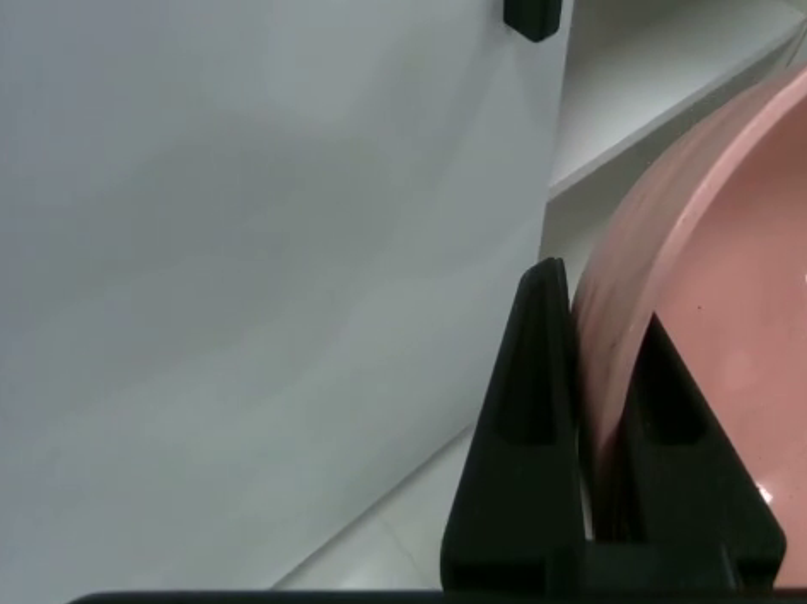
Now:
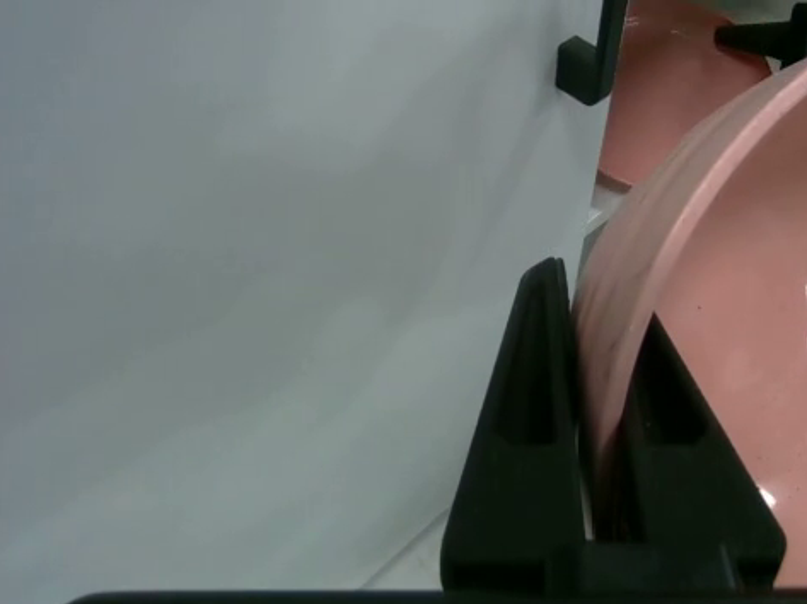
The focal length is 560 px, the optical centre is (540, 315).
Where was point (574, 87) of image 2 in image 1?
[522, 23]
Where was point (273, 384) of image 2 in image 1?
[199, 297]
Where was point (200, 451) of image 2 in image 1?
[122, 358]
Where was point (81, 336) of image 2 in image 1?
out of view
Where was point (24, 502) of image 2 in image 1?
out of view
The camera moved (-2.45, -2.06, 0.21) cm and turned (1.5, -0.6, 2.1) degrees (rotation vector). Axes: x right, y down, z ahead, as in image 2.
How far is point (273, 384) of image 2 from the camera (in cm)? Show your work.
Match in image 1: (199, 297)
Lens distortion: small
Without the rotation = (199, 297) rotated by (-1.5, 0.6, -2.1) degrees = (207, 324)
Shift in x = 207 − 273 = -66 px
Pixels from centre = 207 − 540 = -333 px
Depth = (focal length × move right − pixels from centre × move ahead) / shift = (560 × (-2.45) − (-333) × 0.21) / (-66) = (-1372 − (-69.93)) / (-66) = -1302.07 / (-66) = 19.7 cm
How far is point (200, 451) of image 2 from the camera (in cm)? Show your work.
Match in image 1: (122, 358)
Lens distortion: small
Without the rotation = (122, 358) rotated by (-1.5, 0.6, -2.1) degrees = (132, 388)
Shift in x = 132 − 200 = -68 px
Pixels from centre = 132 − 540 = -408 px
Depth = (focal length × move right − pixels from centre × move ahead) / shift = (560 × (-2.45) − (-408) × 0.21) / (-68) = (-1372 − (-85.68)) / (-68) = -1286.32 / (-68) = 18.9 cm
